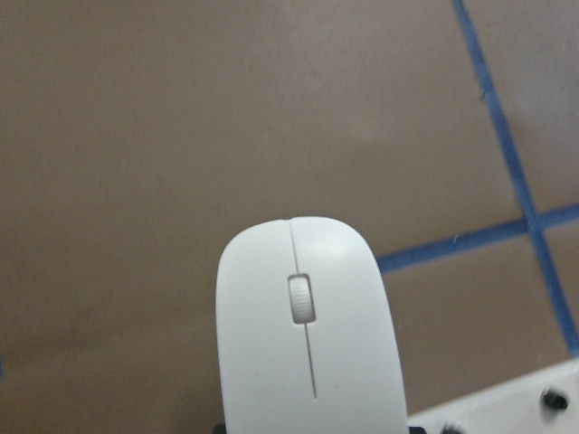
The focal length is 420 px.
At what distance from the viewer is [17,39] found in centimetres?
24.0

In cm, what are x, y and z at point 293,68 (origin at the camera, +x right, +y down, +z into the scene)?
(0.2, -9.2, 25.5)

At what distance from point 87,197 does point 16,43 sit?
102mm

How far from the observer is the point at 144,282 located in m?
0.223

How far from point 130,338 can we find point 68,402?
42mm

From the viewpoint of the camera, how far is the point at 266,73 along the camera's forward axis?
253 millimetres

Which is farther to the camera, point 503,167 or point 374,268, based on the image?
point 503,167

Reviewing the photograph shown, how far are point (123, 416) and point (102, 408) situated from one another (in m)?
0.011

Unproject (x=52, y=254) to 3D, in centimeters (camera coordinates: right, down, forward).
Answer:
(-12.4, 1.8, 21.9)

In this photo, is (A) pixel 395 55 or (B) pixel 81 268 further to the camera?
(A) pixel 395 55

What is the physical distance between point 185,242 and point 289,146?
3.19 inches

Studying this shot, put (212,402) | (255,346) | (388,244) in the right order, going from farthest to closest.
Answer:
(388,244), (212,402), (255,346)

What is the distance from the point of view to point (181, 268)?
22.6 centimetres

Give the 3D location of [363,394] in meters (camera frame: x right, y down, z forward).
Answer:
(0.020, 0.049, 0.117)

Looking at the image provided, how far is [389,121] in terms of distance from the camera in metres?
0.255

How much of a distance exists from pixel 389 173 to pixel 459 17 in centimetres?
12.1

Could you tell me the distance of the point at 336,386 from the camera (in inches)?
4.59

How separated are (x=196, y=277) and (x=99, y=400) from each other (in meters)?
0.076

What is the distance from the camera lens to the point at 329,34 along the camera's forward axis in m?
0.263

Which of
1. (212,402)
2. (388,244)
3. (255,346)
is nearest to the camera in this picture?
(255,346)

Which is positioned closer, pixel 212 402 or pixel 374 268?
pixel 374 268

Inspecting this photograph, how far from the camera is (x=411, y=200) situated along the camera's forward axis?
0.247 meters

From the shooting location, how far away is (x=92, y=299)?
0.218 meters
